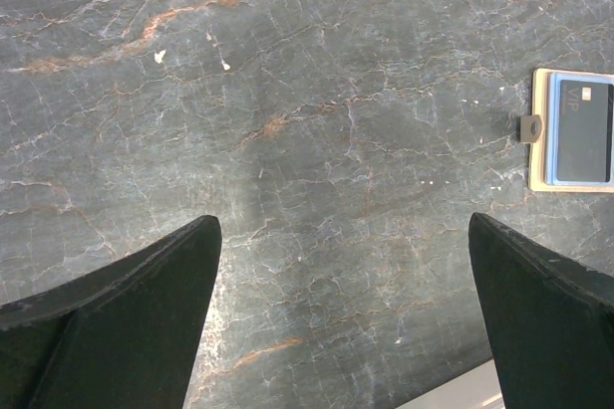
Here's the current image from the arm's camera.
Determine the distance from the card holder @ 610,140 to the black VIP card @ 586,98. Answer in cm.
It's about 4.4 centimeters.
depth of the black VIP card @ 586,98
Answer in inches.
About 14.4 inches from the camera.
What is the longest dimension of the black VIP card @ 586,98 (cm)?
Somewhere around 8.5 centimeters.
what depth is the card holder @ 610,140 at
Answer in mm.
About 372 millimeters.
